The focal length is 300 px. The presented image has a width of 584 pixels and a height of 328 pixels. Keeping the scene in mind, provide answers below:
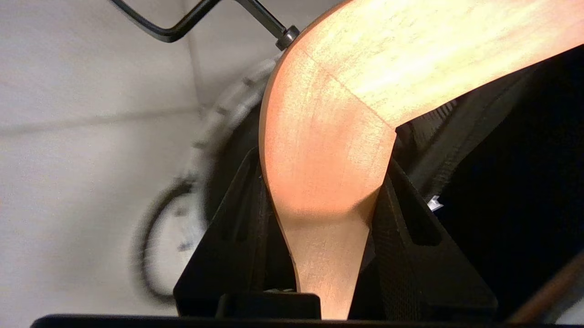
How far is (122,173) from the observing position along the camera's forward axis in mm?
602

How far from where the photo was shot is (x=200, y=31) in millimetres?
617

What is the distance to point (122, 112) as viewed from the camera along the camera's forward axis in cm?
59.7

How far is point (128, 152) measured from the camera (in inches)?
23.72

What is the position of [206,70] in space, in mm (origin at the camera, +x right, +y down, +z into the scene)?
(-185, -204, 626)

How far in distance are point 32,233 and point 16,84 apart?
28.9 centimetres

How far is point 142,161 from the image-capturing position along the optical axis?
60.9cm

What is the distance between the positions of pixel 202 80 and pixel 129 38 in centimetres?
16.0

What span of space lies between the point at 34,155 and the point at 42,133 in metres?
0.045

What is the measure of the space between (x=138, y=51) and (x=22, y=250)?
0.456 m

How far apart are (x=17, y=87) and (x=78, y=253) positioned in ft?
1.114

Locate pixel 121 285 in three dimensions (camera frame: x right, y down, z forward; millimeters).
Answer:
(-363, 251, 613)

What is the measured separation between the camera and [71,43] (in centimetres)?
56.6

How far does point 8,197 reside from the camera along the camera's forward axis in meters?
0.560

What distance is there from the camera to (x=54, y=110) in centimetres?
56.8

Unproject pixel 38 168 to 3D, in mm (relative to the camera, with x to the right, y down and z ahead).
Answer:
(-498, 5, 567)

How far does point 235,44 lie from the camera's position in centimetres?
63.4

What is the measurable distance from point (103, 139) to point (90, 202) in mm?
132
